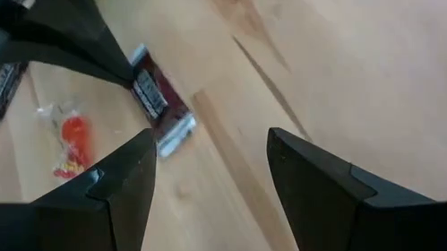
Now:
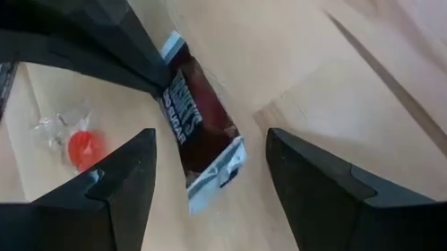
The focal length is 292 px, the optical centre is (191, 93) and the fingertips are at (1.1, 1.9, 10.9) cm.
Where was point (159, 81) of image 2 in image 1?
[127, 76]
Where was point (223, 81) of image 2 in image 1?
[174, 76]
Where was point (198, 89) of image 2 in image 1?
[159, 82]
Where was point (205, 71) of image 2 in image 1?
[162, 70]
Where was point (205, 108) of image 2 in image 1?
[167, 95]
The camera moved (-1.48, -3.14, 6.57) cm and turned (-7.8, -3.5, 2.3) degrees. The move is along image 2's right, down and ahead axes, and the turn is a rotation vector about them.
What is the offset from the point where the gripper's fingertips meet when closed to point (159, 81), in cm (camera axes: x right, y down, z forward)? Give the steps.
In image 1: (127, 76)
Lens distortion: small
With the camera's turn undone = (127, 76) rotated by (7.8, 3.5, -2.3) degrees = (143, 38)
Parallax in y = 38 - 81 = -43 px
Pixels from centre = 38 - 93 = -55 px
Depth = (focal length · move down - pixels from centre · move ahead) / parallax = (292 · (-3.14) - (-55) · 6.57) / (-43) = (-916.88 - (-361.35)) / (-43) = -555.53 / (-43) = 12.9 cm
Right of the camera = (x - centre x) · depth / focal length = (159 - 191) · 12.9 / 292 = -1.4 cm
Down from the camera = (y - centre y) · depth / focal length = (81 - 93) · 12.9 / 292 = -0.5 cm
Offset = (right, down, depth) - fingertips = (-1.4, -0.5, 12.9) - (1.1, 1.9, 10.9) = (-2.5, -2.4, 2.0) cm
If I closed now, would that point be between the fingertips? no
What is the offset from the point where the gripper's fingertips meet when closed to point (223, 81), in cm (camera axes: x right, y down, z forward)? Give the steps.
In image 1: (174, 76)
Lens distortion: small
With the camera's turn undone = (174, 76) rotated by (7.8, 3.5, -2.3) degrees = (190, 36)
Parallax in y = 36 - 81 = -45 px
Pixels from centre = 36 - 93 = -57 px
Depth = (focal length · move down - pixels from centre · move ahead) / parallax = (292 · (-3.14) - (-57) · 6.57) / (-45) = (-916.88 - (-374.49)) / (-45) = -542.39 / (-45) = 12.1 cm
Right of the camera = (x - centre x) · depth / focal length = (223 - 191) · 12.1 / 292 = 1.3 cm
Down from the camera = (y - centre y) · depth / focal length = (81 - 93) · 12.1 / 292 = -0.5 cm
Offset = (right, down, depth) - fingertips = (1.3, -0.5, 12.1) - (1.1, 1.9, 10.9) = (0.2, -2.4, 1.2) cm
If I closed now, would that point be between the fingertips? no
